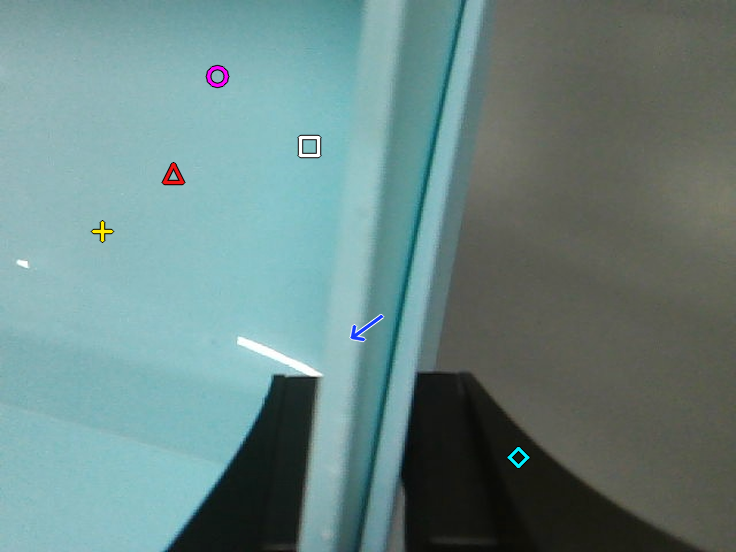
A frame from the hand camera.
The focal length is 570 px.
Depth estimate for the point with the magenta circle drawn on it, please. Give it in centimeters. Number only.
18.7
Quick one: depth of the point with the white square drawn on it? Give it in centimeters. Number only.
18.7
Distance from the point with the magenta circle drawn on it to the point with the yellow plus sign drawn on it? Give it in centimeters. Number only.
7.0
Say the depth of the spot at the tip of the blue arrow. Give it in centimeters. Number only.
8.1
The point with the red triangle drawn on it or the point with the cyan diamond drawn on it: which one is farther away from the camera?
point with the red triangle drawn on it
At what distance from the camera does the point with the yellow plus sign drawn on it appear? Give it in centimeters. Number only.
20.5
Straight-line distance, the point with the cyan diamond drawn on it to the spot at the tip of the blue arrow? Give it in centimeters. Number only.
2.9
